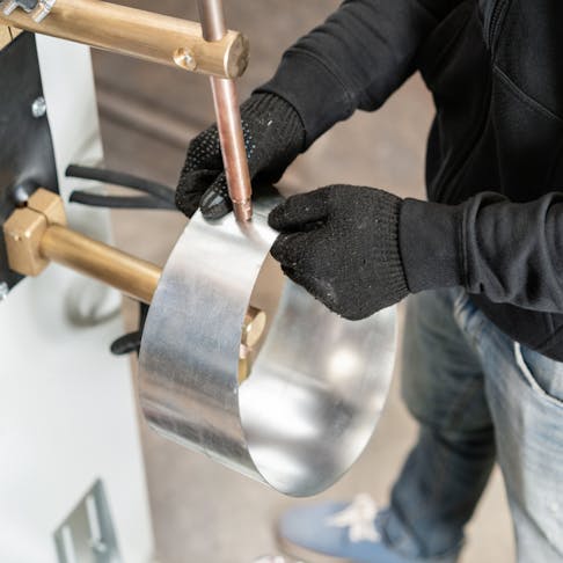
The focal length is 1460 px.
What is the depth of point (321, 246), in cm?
114.2
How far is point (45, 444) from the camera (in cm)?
140.7
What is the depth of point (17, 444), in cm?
135.7
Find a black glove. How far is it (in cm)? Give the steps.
Location: (343, 247)
Edges: (289, 198), (399, 300)
Size in the image = sqrt((399 - 289)^2 + (300 - 198)^2) = 150 px
True size ≈ 11.9 cm
Distance = focal length * true size / size in the image = 1460 * 11.9 / 150 = 115.8 cm
